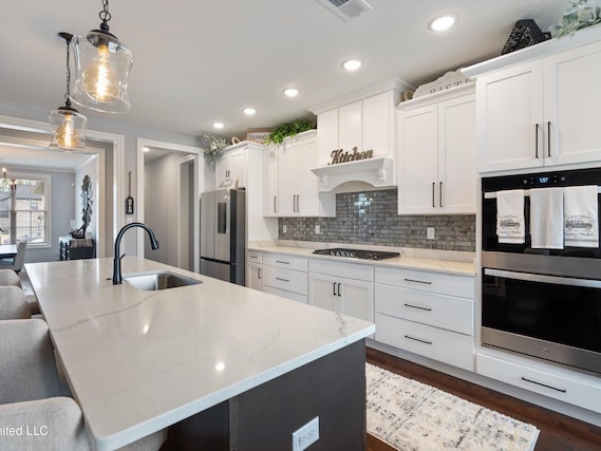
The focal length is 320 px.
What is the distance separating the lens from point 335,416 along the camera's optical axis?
99cm

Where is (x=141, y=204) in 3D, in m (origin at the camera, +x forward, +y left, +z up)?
(4.29, 2.19, 0.29)

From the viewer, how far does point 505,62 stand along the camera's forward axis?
215cm

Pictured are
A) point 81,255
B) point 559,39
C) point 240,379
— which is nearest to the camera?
point 240,379

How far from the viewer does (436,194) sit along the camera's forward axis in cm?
273

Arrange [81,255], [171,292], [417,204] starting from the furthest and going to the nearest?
[81,255], [417,204], [171,292]

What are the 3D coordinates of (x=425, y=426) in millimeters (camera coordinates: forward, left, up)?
(1852, -724, -1170)

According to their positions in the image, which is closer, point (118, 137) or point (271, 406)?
point (271, 406)

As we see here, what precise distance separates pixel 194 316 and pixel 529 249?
2.07 m

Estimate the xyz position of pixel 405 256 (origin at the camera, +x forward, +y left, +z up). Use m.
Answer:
(3.19, -1.05, -0.31)

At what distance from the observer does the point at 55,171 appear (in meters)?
7.61

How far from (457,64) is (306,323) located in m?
2.64

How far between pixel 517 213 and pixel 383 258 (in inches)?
47.0

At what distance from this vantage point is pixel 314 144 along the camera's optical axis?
3.77 meters

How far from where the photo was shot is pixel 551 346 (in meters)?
2.00

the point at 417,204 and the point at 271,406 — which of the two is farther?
the point at 417,204

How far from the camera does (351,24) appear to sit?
2085 mm

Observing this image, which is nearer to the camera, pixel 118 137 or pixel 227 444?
pixel 227 444

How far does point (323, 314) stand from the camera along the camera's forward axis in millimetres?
1235

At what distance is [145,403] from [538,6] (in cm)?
278

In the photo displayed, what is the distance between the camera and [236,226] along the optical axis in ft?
13.7

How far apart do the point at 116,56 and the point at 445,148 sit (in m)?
2.42

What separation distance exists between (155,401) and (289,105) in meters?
3.39
